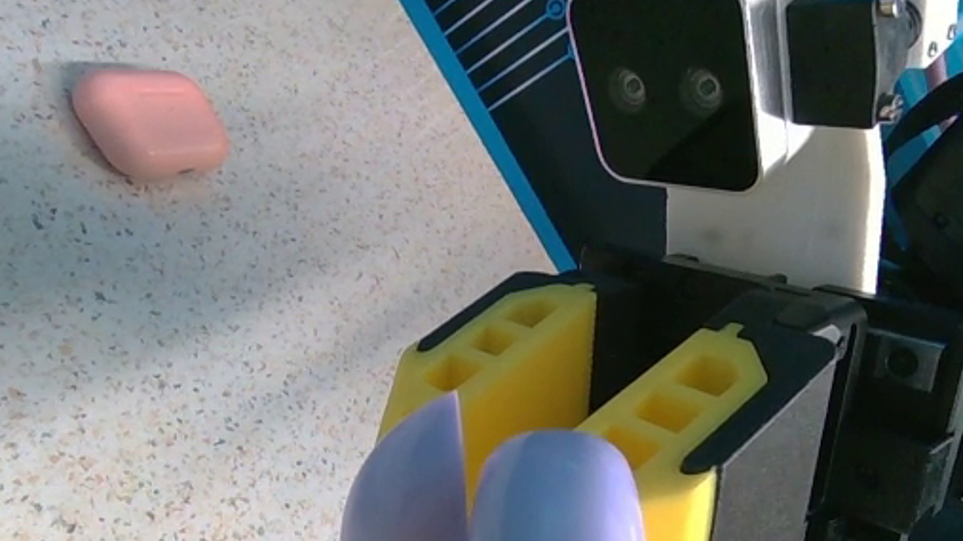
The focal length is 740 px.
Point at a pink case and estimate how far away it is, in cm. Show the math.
Location: (152, 124)
Edges: (82, 124), (221, 124)
Size in pixels = 221 - 82 = 139 px
Real size: about 5.4 cm
Distance = focal length * real size / size in pixels = 740 * 5.4 / 139 = 28.7 cm
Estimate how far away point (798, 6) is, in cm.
13.0
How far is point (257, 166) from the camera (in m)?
0.368
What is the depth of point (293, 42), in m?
0.434
